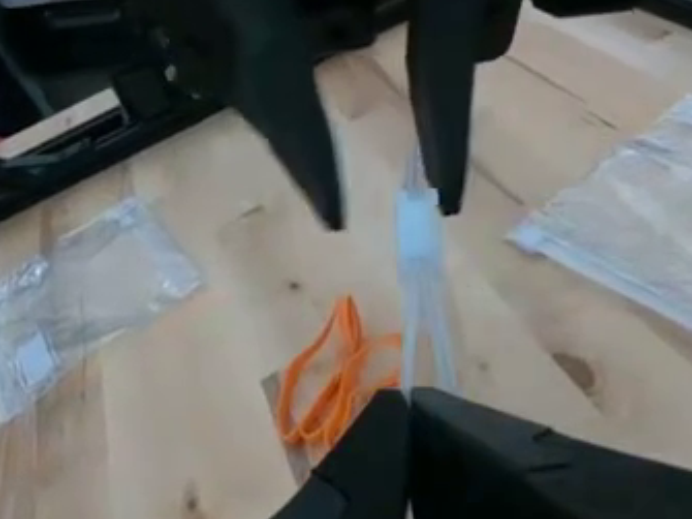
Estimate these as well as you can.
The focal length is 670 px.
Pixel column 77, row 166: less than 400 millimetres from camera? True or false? false
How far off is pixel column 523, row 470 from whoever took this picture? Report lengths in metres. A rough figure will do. 0.06 metres
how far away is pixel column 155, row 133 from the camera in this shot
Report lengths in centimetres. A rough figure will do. 60 centimetres
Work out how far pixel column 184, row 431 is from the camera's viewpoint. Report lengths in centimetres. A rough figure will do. 34 centimetres
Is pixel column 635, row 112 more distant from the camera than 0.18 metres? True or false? true
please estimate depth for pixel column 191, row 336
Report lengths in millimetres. 399 millimetres
